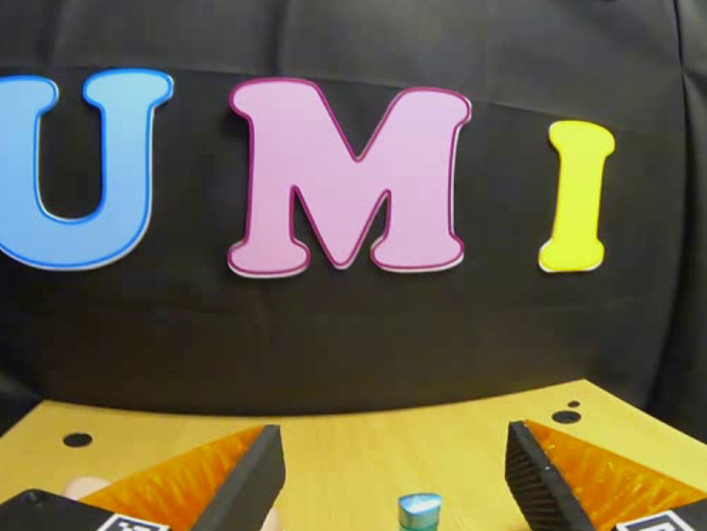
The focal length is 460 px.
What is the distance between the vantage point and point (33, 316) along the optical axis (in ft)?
2.040

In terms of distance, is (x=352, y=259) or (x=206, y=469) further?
(x=352, y=259)

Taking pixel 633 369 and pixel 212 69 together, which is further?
pixel 633 369

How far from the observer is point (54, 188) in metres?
0.557

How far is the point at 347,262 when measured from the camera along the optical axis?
67.2cm

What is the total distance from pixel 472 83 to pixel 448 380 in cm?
55.5

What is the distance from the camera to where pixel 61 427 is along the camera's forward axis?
60.8 cm

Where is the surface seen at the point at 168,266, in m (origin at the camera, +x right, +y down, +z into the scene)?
(-0.268, 0.007, 0.632)

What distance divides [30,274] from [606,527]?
770 millimetres

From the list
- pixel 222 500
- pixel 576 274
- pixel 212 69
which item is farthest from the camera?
pixel 576 274

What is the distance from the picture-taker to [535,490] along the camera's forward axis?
10.6 centimetres

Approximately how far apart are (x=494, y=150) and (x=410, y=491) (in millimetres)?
574

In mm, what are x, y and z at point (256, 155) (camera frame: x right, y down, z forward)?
(-137, -169, 615)

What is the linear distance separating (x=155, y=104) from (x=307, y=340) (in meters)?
0.452

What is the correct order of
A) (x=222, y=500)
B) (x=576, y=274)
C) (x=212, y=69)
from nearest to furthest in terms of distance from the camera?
(x=222, y=500) → (x=212, y=69) → (x=576, y=274)

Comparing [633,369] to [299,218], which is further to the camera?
[633,369]

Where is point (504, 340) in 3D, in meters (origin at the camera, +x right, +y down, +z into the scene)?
(0.253, 0.151, 0.751)

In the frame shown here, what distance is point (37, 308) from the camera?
0.618 m

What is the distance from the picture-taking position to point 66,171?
55.7 centimetres

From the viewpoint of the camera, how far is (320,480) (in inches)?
22.08

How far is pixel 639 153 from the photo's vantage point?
2.385ft

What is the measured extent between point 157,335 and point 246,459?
1.984 ft

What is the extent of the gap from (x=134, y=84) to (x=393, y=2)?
0.412 metres
